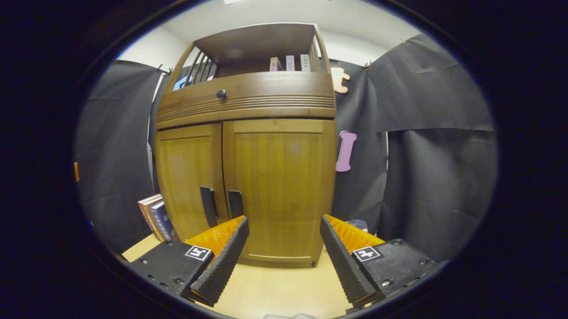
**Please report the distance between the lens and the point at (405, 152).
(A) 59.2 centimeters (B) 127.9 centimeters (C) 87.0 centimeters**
A

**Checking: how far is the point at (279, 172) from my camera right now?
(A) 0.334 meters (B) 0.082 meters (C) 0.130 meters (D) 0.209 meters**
A

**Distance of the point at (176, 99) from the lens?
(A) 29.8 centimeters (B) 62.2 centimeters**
A

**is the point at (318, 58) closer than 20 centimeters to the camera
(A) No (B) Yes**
A

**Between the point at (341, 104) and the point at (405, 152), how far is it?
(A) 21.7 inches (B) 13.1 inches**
A

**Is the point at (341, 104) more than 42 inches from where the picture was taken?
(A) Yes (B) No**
B

